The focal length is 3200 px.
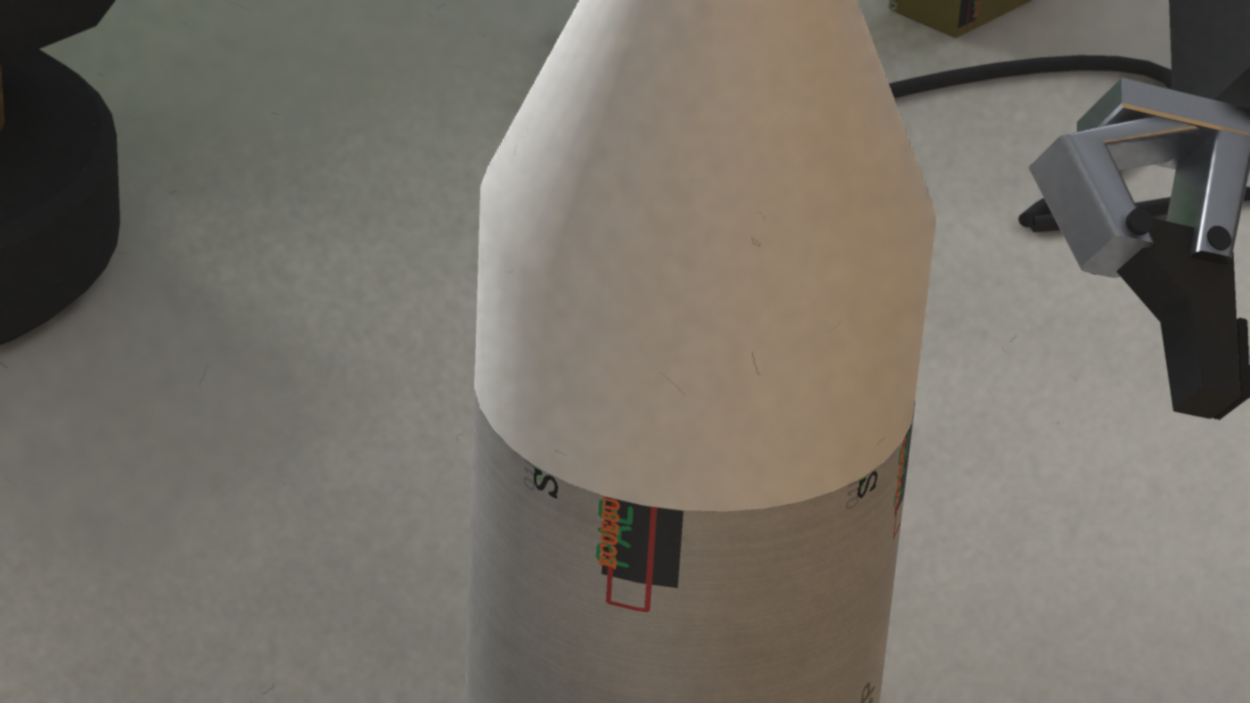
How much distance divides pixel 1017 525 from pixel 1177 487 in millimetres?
46

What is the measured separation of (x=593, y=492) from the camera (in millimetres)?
522

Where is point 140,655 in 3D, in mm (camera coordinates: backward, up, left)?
(-721, -69, 109)

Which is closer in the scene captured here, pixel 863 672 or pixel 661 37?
pixel 661 37

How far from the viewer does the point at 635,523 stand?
0.522 meters

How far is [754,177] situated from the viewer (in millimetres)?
497

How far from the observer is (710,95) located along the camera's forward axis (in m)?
0.494

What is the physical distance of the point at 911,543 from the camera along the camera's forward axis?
2.535 feet

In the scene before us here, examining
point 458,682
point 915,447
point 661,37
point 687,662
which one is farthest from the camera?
point 915,447

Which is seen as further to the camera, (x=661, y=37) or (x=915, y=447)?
(x=915, y=447)

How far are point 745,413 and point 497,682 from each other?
8.1cm

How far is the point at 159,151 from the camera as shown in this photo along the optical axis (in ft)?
3.011

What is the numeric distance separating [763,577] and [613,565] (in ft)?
0.082

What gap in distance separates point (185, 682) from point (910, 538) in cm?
18.0

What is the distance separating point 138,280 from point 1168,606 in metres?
0.289

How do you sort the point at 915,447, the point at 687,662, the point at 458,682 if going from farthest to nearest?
the point at 915,447 > the point at 458,682 > the point at 687,662

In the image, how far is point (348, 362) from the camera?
82.8cm

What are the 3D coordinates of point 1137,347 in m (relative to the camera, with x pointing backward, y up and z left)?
(-0.854, 0.001, -0.137)

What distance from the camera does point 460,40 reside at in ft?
3.235

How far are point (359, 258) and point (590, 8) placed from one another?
373 mm

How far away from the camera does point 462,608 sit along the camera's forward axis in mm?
742

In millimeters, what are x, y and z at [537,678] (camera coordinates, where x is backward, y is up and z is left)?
(-549, -56, 15)

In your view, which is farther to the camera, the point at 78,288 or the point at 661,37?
the point at 78,288
